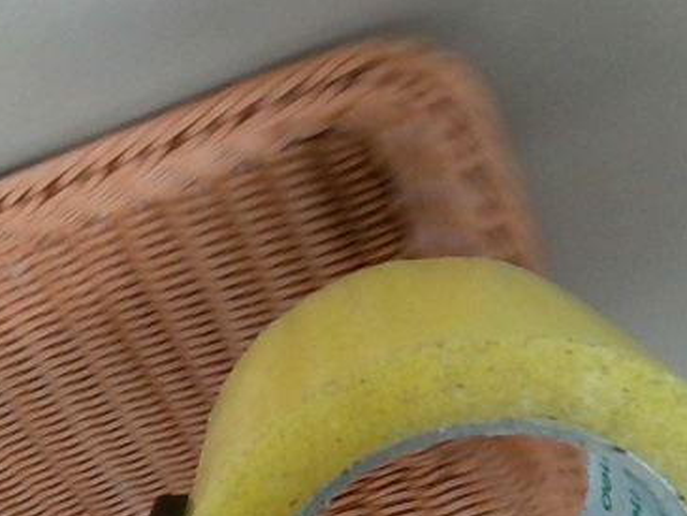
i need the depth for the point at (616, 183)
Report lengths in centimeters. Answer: The camera is 31.4 centimeters from the point at (616, 183).
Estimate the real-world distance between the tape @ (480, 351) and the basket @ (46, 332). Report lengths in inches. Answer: It's about 10.1 inches.
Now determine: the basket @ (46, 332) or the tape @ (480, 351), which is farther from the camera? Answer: The farther one is the basket.
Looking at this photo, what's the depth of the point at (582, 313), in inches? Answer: Close to 5.4 inches.
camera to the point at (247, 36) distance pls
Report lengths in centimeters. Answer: Its depth is about 27.4 centimeters.
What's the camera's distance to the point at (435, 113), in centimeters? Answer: The point at (435, 113) sits about 24.4 centimeters away.
